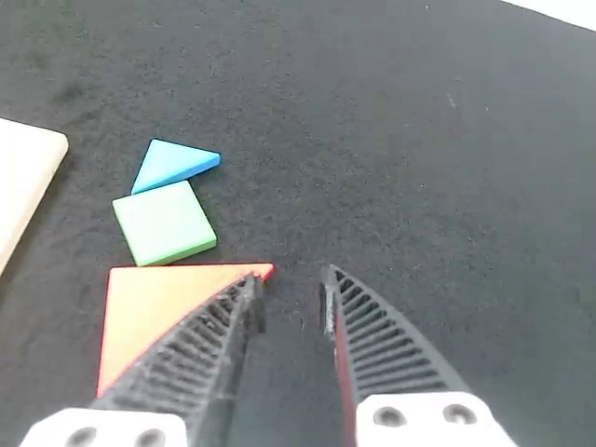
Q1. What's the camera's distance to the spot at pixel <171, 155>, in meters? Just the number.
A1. 0.201

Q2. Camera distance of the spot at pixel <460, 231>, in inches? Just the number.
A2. 9.1

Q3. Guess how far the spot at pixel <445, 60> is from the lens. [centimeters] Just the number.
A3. 29.8

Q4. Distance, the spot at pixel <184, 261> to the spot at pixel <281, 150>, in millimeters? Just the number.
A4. 80

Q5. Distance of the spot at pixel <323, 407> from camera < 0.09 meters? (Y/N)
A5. N.

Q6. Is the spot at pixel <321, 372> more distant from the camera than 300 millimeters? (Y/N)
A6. N.

